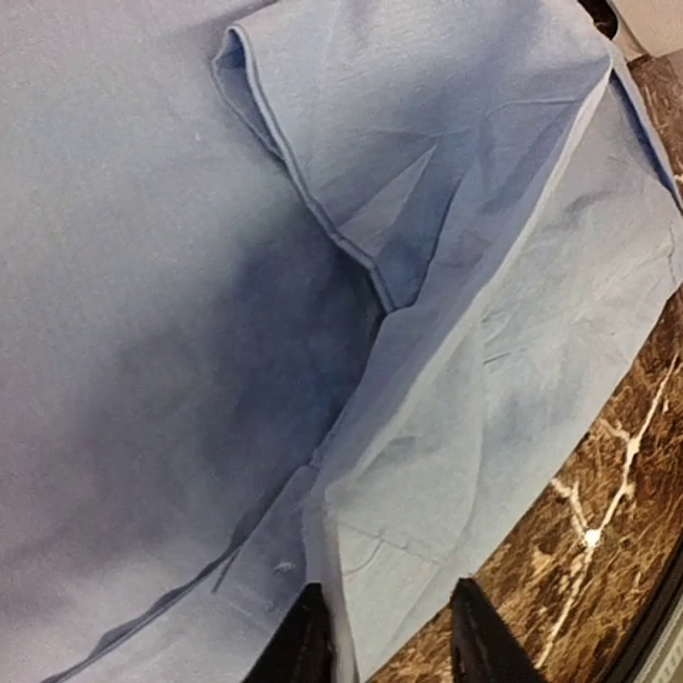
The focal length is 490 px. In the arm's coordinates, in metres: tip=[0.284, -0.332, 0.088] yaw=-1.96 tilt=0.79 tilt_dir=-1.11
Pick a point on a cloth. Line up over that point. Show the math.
Cloth: at (224, 333)
Going straight down, the gripper lands at: (392, 601)
Offset right in the image ≈ -0.018 m
Offset up in the image ≈ 0.064 m
Image right, in the arm's axes = (cos(yaw), sin(yaw)) = (cos(-1.96), sin(-1.96)) = (-0.379, -0.925)
Image up, in the arm's axes = (-sin(yaw), cos(yaw)) = (0.925, -0.379)
Move = offset right × image right + offset up × image up = -0.018 × (-0.379, -0.925) + 0.064 × (0.925, -0.379) = (0.066, -0.008) m
New position = tip + move = (0.284, -0.332) + (0.066, -0.008) = (0.350, -0.340) m
Distance to move = √(0.066² + (-0.008)²) = 0.066 m
Already lined up (within 0.02 m)? 0.066 ≥ 0.02, so no
